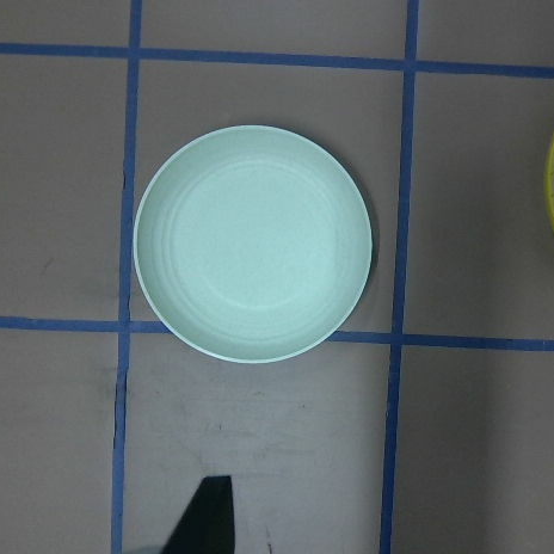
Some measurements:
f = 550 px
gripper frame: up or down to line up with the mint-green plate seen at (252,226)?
up

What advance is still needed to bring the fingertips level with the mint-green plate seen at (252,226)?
about 33.4 cm

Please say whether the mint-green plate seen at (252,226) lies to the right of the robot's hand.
no

